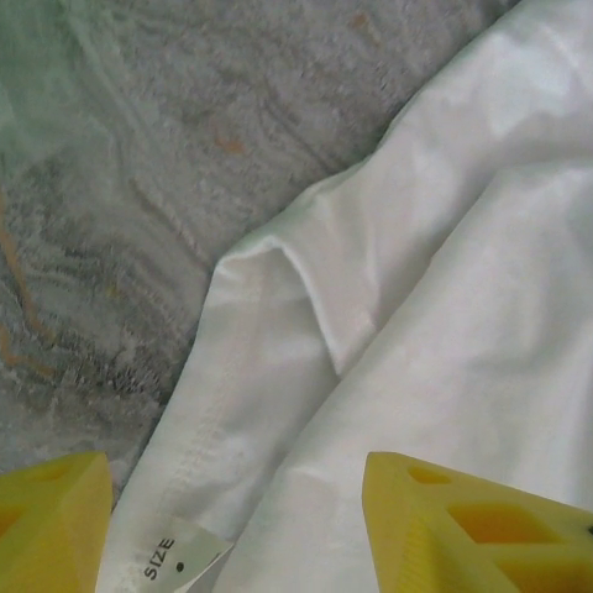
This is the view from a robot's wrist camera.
[request] Still short of the SIZE sticker after the jaws advance 6 cm straight ahead?
[reply] nope
[request] So if I just push forward from here, do I pass within 3 cm of the SIZE sticker?
[reply] nope
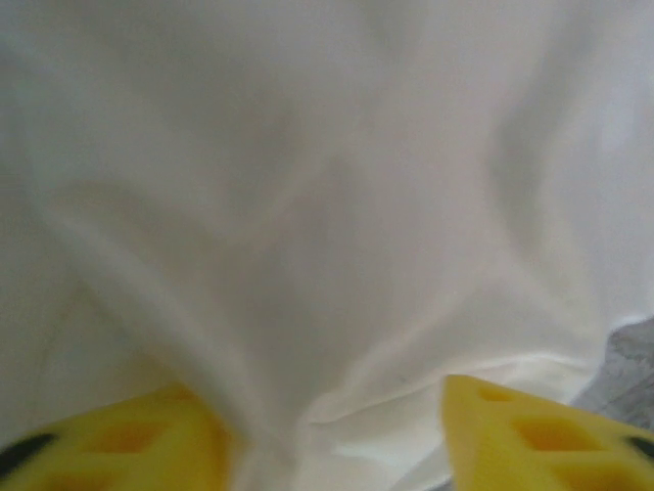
[request] Still short of the white cloth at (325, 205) after the jaws advance 5 cm straight ahead?
[reply] nope
[request] So if I just push forward from here, do I pass within 1.6 cm of the white cloth?
[reply] nope
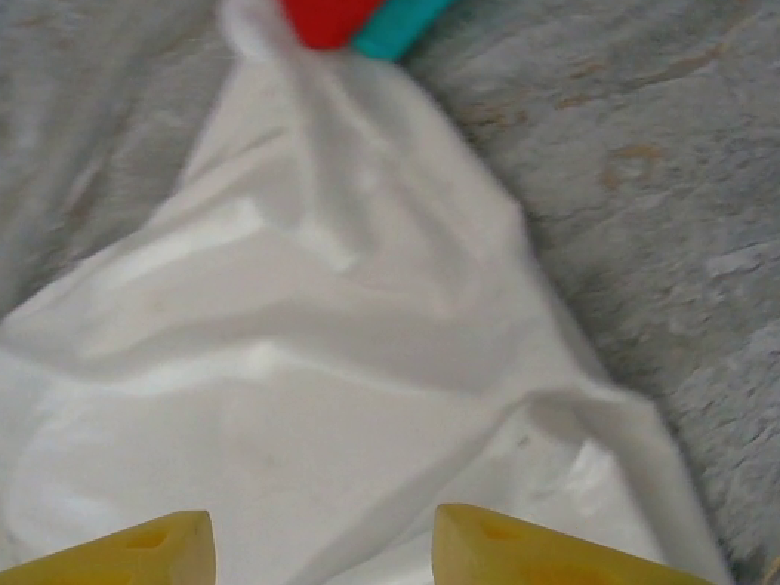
[request] Still short of the white cloth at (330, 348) after the jaws advance 7 cm straight ahead?
[reply] yep
[request] So if I just push forward from here, do I pass within 2 cm of the white cloth?
[reply] nope
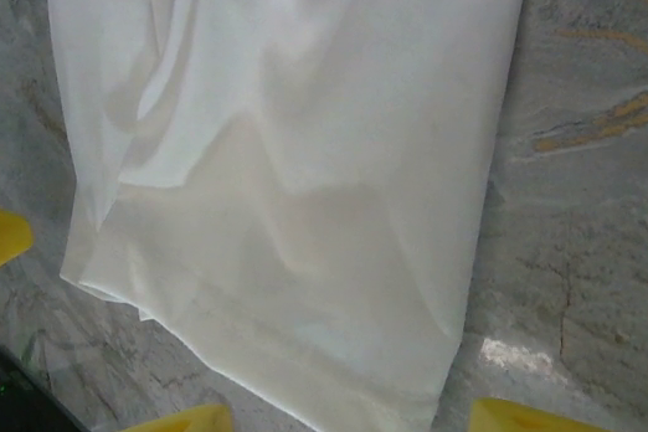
[request] Still short of the white cloth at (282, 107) after the jaws advance 5.6 cm straight ahead?
[reply] yep
